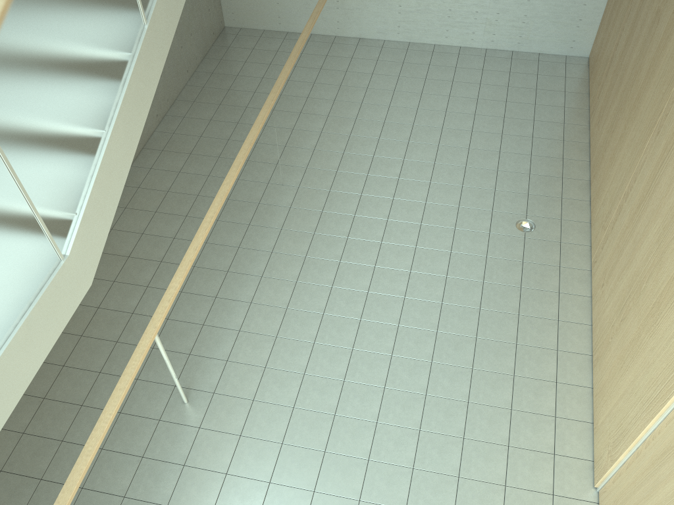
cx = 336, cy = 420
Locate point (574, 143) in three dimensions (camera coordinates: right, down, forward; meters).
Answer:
(2.52, -2.93, 5.93)

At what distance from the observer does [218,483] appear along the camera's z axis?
3.95 metres

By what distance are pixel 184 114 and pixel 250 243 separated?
2.38 m

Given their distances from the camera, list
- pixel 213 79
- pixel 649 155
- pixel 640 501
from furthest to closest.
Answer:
pixel 213 79 → pixel 649 155 → pixel 640 501

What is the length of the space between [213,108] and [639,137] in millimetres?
4566

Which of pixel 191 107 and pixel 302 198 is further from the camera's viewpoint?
pixel 191 107

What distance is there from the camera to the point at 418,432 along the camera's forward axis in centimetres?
413

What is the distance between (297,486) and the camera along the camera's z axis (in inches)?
154

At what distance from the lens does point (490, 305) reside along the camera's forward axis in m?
4.77

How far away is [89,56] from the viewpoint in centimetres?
274

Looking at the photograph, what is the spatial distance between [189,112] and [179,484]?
4728 millimetres

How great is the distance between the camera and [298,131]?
20.3 feet

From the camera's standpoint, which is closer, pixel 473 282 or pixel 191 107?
pixel 473 282

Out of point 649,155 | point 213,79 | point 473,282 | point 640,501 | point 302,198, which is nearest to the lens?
point 640,501

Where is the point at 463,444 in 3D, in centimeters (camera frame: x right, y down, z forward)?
(92, 18, 407)

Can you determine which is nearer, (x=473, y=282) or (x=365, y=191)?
(x=473, y=282)

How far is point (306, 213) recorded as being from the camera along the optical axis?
545cm

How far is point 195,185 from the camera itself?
5.72m

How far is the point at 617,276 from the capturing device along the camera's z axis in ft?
13.8

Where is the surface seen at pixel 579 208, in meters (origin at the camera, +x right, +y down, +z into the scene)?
(2.34, -2.03, 5.39)

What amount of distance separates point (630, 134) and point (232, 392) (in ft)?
12.5

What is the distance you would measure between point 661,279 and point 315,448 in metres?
2.46

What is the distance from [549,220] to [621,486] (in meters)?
2.97
